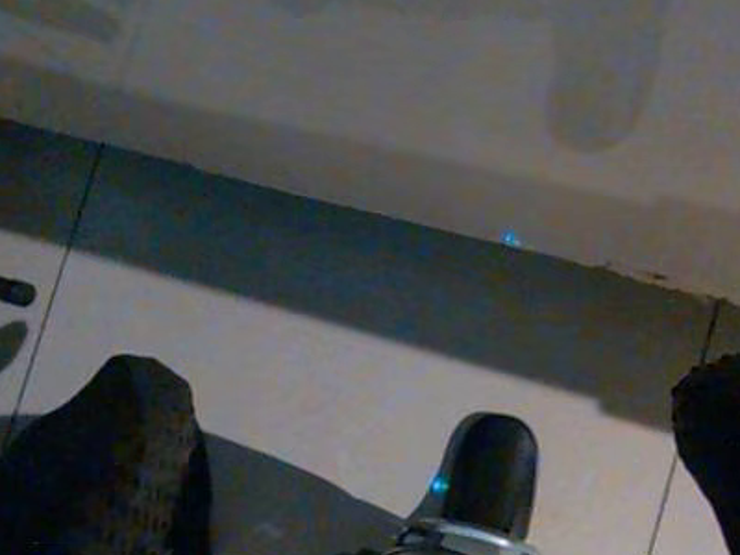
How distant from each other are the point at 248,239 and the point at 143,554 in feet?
1.90

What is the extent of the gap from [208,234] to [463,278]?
0.739 ft

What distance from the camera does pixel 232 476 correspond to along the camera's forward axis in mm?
620

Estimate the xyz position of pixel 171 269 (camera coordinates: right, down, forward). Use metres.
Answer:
(-0.173, -0.007, 0.662)

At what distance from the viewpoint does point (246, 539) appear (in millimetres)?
608

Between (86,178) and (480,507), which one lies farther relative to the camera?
(86,178)

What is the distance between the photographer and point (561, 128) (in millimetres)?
338

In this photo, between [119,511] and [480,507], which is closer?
[119,511]

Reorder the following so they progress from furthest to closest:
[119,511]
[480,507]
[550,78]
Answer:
1. [480,507]
2. [550,78]
3. [119,511]

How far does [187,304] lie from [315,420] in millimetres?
152

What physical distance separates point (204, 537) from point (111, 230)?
0.924 feet

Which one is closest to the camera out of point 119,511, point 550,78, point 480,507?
point 119,511

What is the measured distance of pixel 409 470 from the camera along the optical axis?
23.25 inches

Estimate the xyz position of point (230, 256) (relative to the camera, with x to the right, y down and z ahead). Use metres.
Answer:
(-0.120, -0.018, 0.651)

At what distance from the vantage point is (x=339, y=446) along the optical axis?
1.987 ft

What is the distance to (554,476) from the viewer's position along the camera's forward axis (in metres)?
0.57

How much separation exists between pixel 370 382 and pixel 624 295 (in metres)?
0.21

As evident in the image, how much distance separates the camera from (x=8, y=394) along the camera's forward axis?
0.68 metres

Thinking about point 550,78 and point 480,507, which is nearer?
point 550,78

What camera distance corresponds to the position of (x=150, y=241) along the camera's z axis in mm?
670

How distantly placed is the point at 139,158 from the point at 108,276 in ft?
0.36

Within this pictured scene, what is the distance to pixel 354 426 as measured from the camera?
606 mm

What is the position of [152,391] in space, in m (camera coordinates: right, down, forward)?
(-0.027, 0.014, 0.093)
